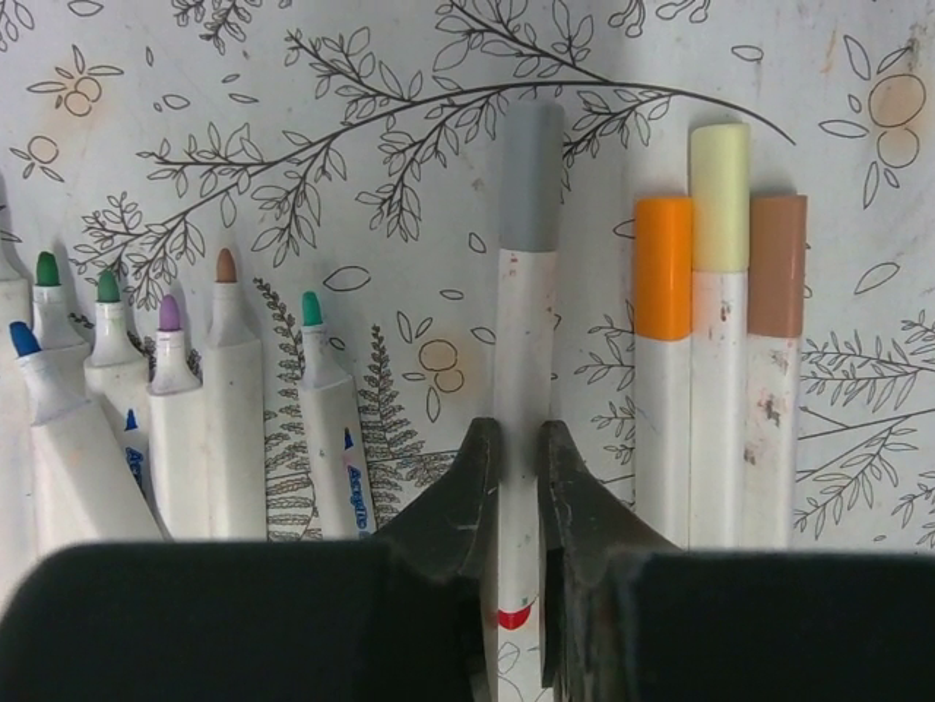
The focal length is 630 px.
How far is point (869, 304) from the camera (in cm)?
15.0
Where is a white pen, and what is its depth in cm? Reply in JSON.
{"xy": [523, 337], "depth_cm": 13.8}
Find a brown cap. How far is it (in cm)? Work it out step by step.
Pixel: (777, 266)
Edges: (776, 337), (780, 195)
Span in the image = √((780 - 776)² + (337 - 195)²) = 142 px
Physical span ≈ 3.1 cm
Distance from the camera = focal length × physical span / span in the image = 630 × 3.1 / 142 = 13.8 cm
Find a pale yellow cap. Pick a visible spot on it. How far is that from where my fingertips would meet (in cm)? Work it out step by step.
Where the fingertips would meet: at (522, 436), depth ≈ 14.9 cm
Pale yellow cap: at (719, 198), depth ≈ 13.2 cm
Ahead = object depth - fingertip depth = 13.2 - 14.9 = -1.7 cm
Right of the fingertips ≈ 4.1 cm
Down from the fingertips ≈ -5.2 cm
Distance = √(ahead² + right² + down²) = √((-1.7)² + 4.1² + (-5.2)²) = 6.8 cm
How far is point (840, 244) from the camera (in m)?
0.146
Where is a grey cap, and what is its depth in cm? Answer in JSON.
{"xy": [529, 176], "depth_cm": 13.2}
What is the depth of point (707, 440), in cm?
14.7
